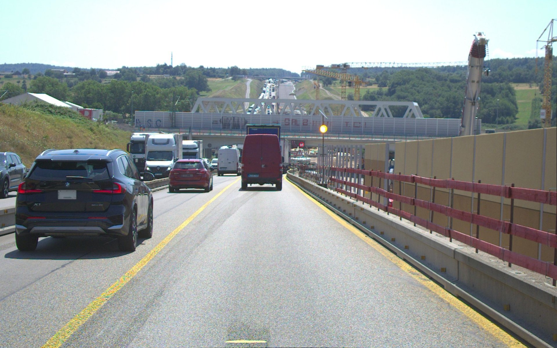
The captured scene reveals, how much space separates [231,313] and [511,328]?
2.71 meters

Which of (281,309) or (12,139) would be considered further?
(12,139)

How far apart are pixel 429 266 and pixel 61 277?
15.7 feet

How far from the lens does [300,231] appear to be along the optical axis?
20.8 meters

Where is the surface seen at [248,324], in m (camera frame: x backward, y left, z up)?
(-9.02, 0.26, -1.39)

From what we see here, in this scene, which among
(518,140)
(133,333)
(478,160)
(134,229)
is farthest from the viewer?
(478,160)

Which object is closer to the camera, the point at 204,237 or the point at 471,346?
the point at 471,346

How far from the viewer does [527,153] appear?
3280cm

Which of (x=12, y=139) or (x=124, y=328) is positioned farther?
(x=12, y=139)

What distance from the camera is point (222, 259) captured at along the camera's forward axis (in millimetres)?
14911

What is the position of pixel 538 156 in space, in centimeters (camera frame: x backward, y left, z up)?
(-3141, -829, 43)

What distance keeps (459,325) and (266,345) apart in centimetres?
206

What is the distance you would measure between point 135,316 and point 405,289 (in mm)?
3583

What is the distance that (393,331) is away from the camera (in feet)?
29.1

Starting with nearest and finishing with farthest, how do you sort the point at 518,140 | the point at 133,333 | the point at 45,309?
the point at 133,333 < the point at 45,309 < the point at 518,140

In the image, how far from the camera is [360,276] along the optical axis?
13.0 meters

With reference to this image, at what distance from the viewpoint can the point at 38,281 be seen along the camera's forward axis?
39.4 feet

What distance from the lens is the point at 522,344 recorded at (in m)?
8.24

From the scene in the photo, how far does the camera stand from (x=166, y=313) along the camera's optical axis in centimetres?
964

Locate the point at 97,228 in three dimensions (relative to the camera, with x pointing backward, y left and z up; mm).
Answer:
(-14304, 2579, -836)

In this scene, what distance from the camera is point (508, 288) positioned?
9.22 metres

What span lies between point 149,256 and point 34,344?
279 inches

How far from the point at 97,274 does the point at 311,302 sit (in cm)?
351
